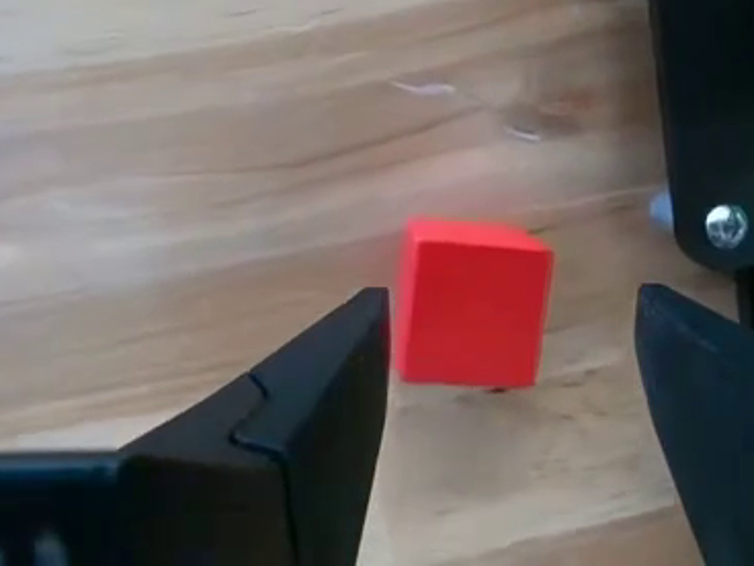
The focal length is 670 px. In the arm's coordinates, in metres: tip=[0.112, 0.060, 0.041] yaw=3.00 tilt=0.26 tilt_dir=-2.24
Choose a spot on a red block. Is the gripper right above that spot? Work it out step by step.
Red block: at (478, 267)
Where the gripper would land: (481, 263)
Error right in the image ≈ -0.001 m
Error up in the image ≈ -0.001 m
Image right, in the arm's axes = (cos(yaw), sin(yaw)) = (cos(3.00), sin(3.00)) = (-0.990, 0.141)
Image up, in the arm's axes = (-sin(yaw), cos(yaw)) = (-0.141, -0.990)
Move = error right × image right + error up × image up = -0.001 × (-0.990, 0.141) + (-0.001) × (-0.141, -0.990) = (0.001, 0.001) m
New position = tip + move = (0.112, 0.060) + (0.001, 0.001) = (0.113, 0.061) m
Length of the move = √(0.001² + 0.001²) = 0.001 m
Lined up (within 0.02 m)? 0.001 < 0.02, so yes
